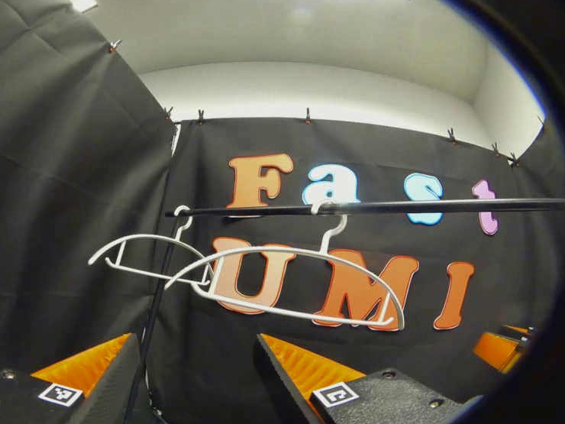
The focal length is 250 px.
closer to viewer the spot at pixel column 21, row 303 vs the spot at pixel column 103, row 228: The spot at pixel column 21, row 303
viewer distance to the spot at pixel column 98, row 198: 408 millimeters
foreground pick, the spot at pixel column 185, row 396 vs the spot at pixel column 74, row 67: The spot at pixel column 74, row 67
distance from camera to the spot at pixel column 219, row 319: 555 millimeters
estimated depth of the spot at pixel column 249, row 149: 741 millimeters
